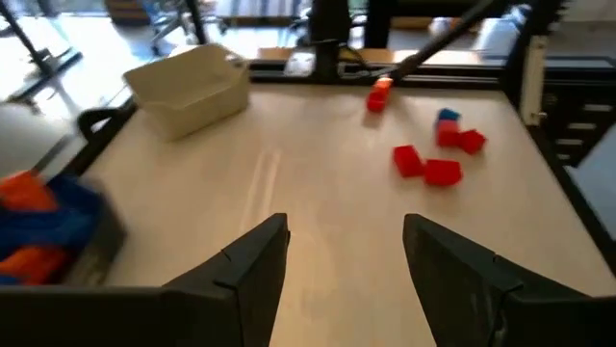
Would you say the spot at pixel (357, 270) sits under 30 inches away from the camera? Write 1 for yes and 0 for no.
1
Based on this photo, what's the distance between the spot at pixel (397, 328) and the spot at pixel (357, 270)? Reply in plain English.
The distance of the spot at pixel (397, 328) from the spot at pixel (357, 270) is about 2.9 inches.
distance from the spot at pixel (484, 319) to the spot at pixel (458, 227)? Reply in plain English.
The distance from the spot at pixel (484, 319) to the spot at pixel (458, 227) is 14.6 inches.
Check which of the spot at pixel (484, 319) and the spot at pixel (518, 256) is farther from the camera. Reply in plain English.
Of the spot at pixel (484, 319) and the spot at pixel (518, 256), the one farther from the camera is the spot at pixel (518, 256).
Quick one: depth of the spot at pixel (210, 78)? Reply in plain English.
The spot at pixel (210, 78) is at a depth of 25.0 inches.
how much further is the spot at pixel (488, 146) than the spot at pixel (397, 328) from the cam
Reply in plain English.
How much farther the spot at pixel (488, 146) is than the spot at pixel (397, 328) from the camera: 7.3 inches.
